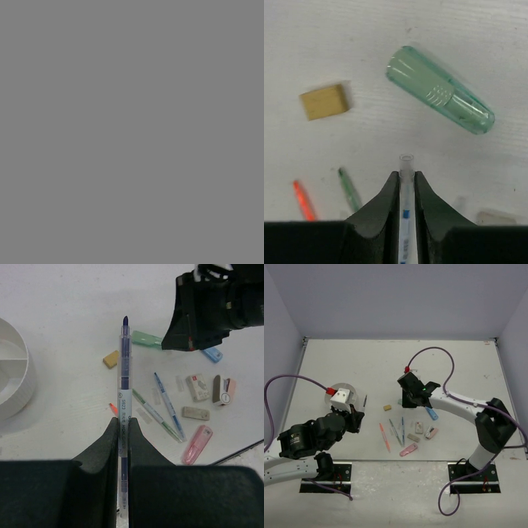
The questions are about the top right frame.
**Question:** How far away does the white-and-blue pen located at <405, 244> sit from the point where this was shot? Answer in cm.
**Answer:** 23.8 cm

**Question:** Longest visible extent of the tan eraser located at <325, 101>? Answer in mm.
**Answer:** 35 mm

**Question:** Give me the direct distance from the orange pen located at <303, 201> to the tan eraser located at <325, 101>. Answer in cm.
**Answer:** 10.6 cm

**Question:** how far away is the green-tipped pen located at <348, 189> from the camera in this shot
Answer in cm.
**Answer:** 23.4 cm

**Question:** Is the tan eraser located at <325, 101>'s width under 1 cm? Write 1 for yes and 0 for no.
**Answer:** 0

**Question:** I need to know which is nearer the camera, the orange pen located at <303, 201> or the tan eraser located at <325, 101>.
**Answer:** the tan eraser

